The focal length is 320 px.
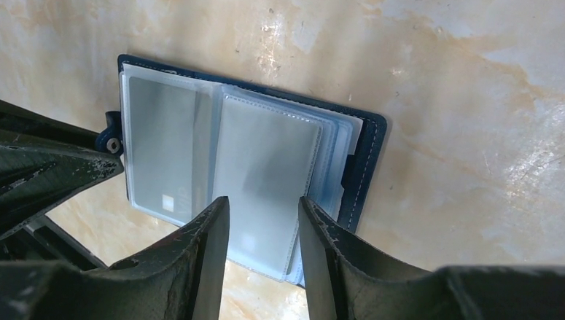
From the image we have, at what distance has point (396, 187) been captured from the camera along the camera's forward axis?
0.142 m

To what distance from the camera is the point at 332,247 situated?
0.086 metres

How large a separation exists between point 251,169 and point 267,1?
80 millimetres

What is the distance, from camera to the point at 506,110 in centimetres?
11.5

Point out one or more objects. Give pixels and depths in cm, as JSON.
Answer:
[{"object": "credit card", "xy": [265, 164], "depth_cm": 15.9}]

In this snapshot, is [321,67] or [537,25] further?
[321,67]

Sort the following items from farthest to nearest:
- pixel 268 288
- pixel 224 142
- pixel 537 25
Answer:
1. pixel 268 288
2. pixel 224 142
3. pixel 537 25

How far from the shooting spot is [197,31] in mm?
163

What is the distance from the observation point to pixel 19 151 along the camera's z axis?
0.151m

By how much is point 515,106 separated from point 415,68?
0.120 ft

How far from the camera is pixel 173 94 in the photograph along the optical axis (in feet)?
0.563

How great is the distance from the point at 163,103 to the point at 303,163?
0.088 meters

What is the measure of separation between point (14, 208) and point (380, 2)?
20.7 centimetres

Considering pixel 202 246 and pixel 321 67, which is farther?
pixel 321 67

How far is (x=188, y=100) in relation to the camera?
169 millimetres

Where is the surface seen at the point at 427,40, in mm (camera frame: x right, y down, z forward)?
(54, -45, 119)

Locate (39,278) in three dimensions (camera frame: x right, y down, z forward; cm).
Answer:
(-2.5, 1.2, 3.1)

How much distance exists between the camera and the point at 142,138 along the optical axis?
7.44 inches
